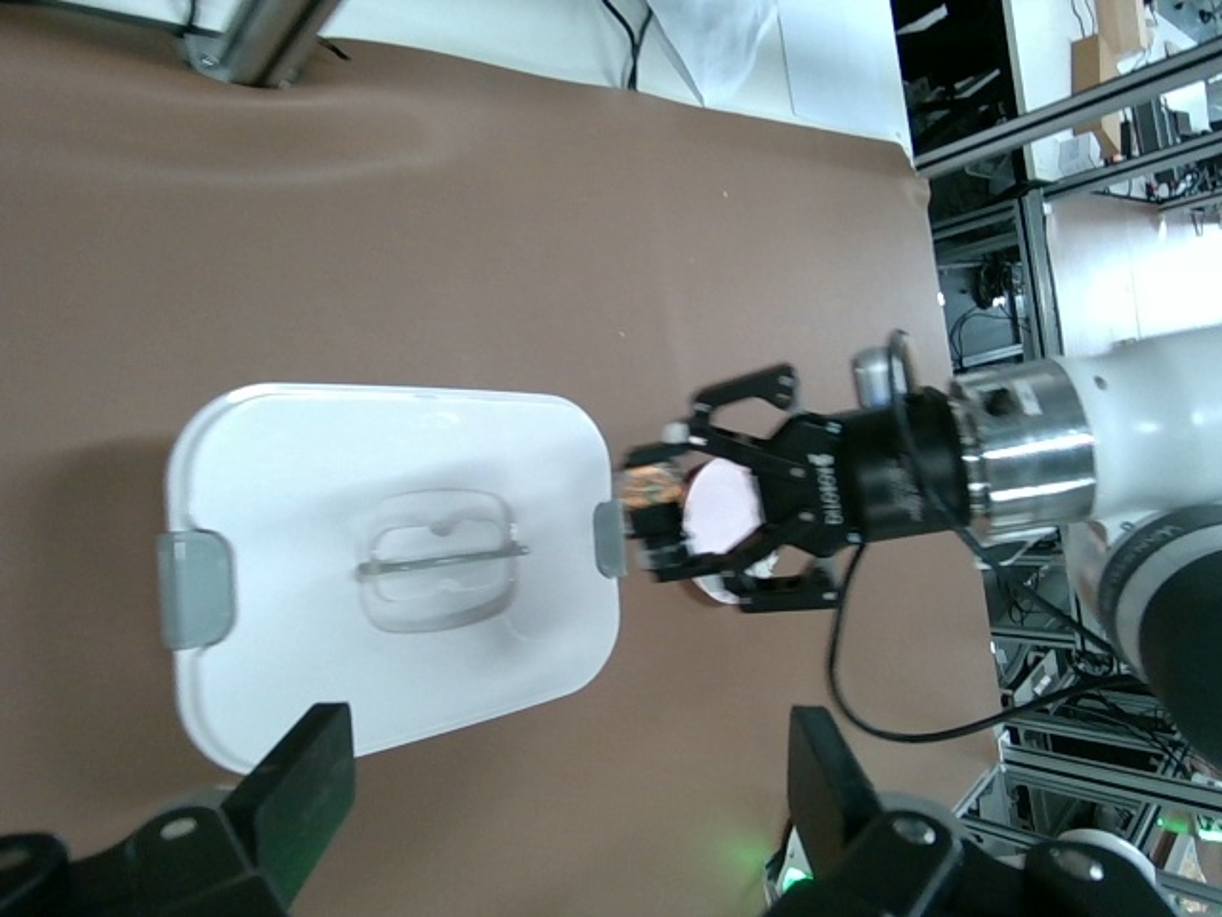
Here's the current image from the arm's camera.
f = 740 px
After a pan to centre the box at (308,648) that goes twice as far as needed, on which side of centre does the box at (308,648) end up, left or right?
A) right
B) left
A
If you counted objects on each side of the photo's vertical midline, which side's count, right or left, would leave out the box at (308,648)?
A) right
B) left
A
